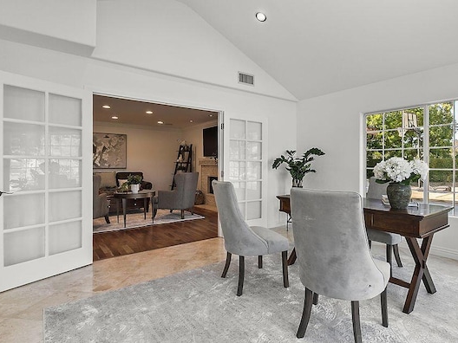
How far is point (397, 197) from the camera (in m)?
2.434
